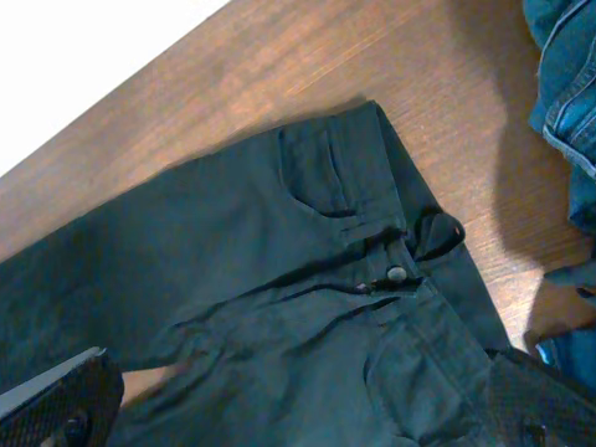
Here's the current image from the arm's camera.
Which way must you shift to be aligned with the dark fabric at x=272, y=271: left or right?
left

Tool tip moves 70 cm along its heading. Still short of the dark fabric at x=272, y=271 afterwards? Yes or no?
no

